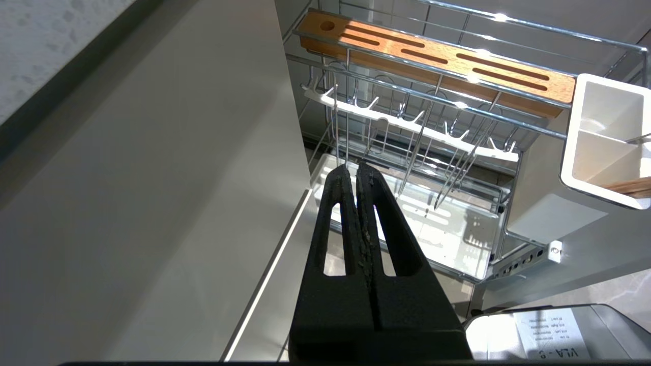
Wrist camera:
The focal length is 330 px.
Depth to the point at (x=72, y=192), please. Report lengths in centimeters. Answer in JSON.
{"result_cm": 14.9}
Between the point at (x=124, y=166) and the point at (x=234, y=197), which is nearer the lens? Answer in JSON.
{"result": "point at (x=124, y=166)"}
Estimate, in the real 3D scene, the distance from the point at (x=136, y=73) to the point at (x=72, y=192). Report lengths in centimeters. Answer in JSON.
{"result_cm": 6.3}
